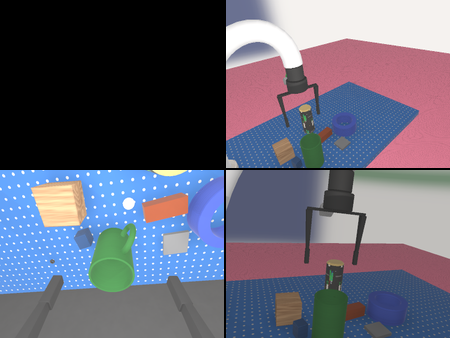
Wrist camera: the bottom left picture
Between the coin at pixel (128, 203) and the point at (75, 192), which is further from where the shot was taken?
The coin at pixel (128, 203).

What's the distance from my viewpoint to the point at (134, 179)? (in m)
Roughly 0.239 m.

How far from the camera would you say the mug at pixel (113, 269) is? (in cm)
Roughly 28.5 cm.

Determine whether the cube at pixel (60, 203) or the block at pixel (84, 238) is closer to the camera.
The cube.

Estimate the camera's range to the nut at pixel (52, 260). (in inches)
Roughly 13.4 in.

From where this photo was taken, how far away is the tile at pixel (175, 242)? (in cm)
Roughly 29.2 cm.

